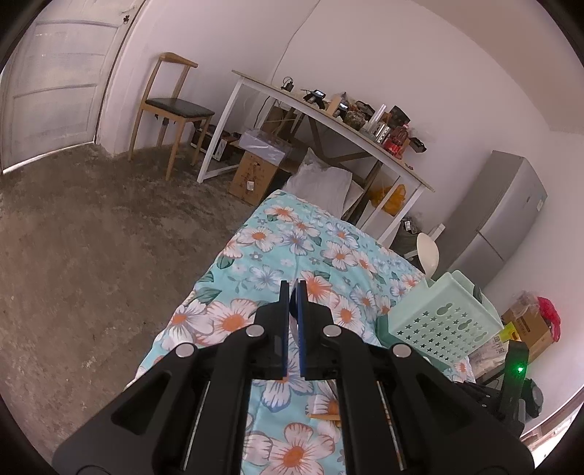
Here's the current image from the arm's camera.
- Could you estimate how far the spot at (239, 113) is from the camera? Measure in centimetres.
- 199.7 centimetres
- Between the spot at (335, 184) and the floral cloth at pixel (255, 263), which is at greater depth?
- the spot at (335, 184)
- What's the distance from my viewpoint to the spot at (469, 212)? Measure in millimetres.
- 1719 millimetres
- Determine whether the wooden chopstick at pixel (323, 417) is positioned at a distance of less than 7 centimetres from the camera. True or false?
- false
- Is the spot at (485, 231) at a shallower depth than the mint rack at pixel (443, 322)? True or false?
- false
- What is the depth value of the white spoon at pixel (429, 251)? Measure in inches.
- 10.5 inches
